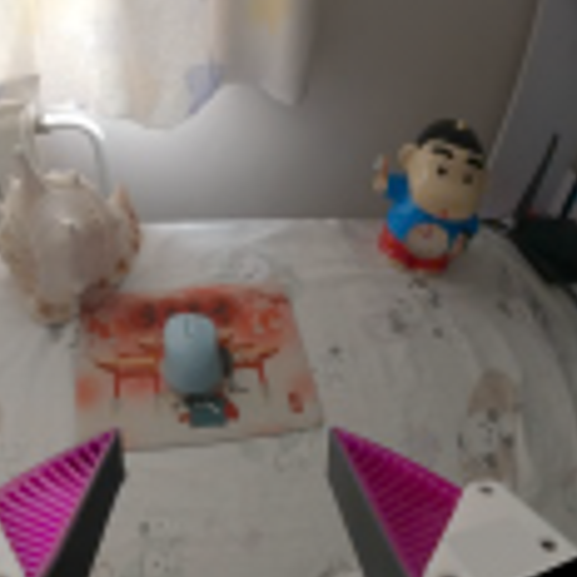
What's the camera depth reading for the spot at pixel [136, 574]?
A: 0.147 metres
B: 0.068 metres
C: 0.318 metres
C: 0.318 metres
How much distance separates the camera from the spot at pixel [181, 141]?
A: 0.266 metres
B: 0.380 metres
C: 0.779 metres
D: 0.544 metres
C: 0.779 metres
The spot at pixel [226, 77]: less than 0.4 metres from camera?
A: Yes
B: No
B: No
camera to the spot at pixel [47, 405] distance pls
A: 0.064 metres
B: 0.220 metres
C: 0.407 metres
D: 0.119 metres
C: 0.407 metres
